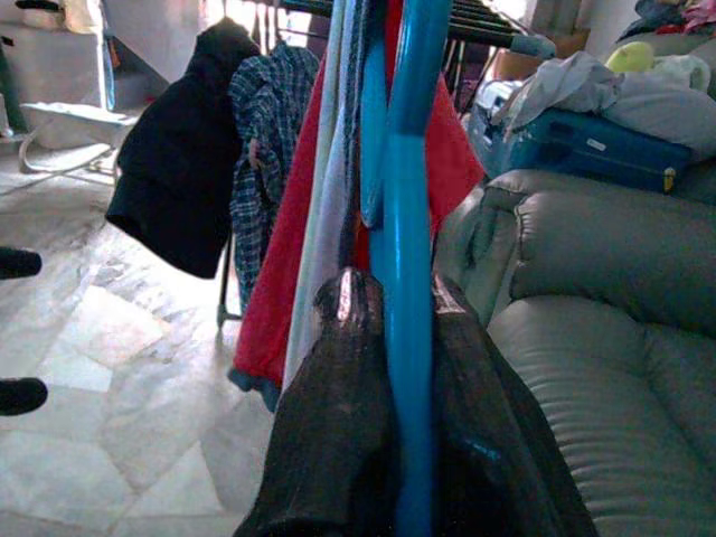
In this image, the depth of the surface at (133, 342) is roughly 1093 mm.
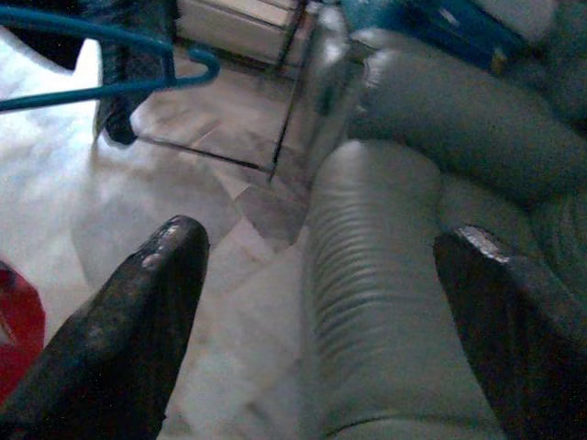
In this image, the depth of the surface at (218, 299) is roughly 838 mm.
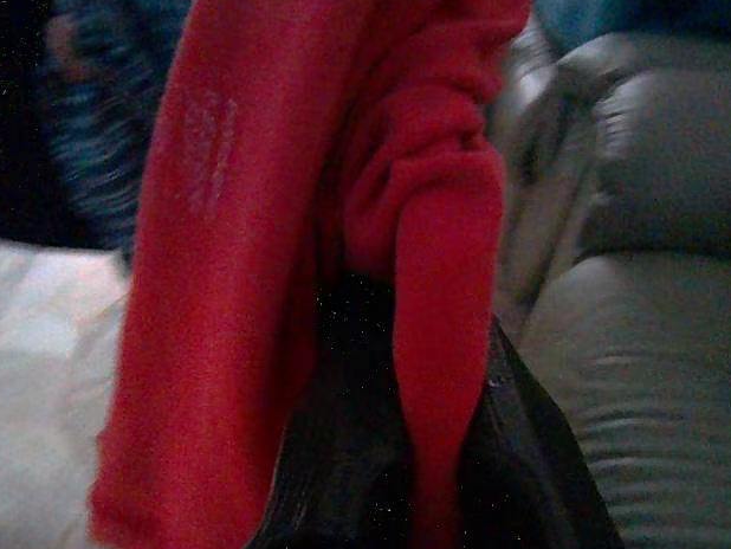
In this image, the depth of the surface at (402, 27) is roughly 74 mm.
